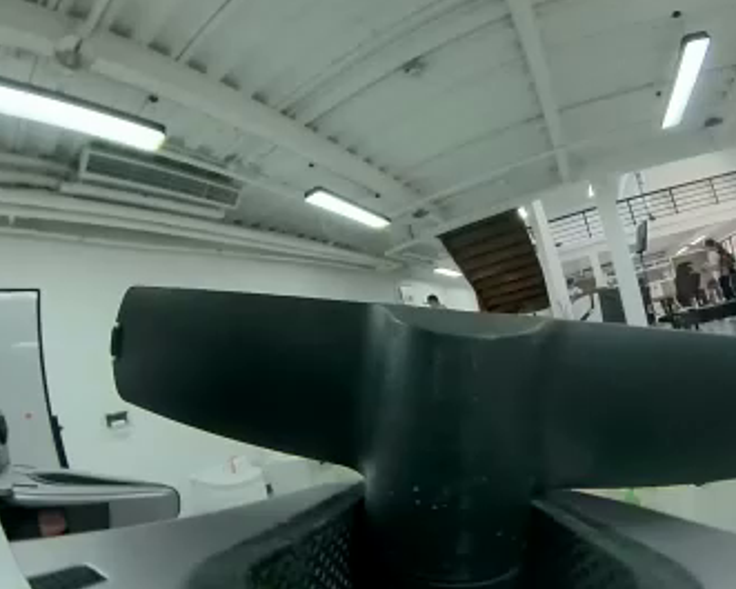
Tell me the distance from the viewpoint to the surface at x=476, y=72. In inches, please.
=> 80.8 in
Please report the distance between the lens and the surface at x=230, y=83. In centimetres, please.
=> 193.9 cm
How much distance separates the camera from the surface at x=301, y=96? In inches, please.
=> 85.1 in
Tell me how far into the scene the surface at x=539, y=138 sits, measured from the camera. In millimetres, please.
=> 2867 mm
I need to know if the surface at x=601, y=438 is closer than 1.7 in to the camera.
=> no
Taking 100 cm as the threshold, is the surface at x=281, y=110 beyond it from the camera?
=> yes
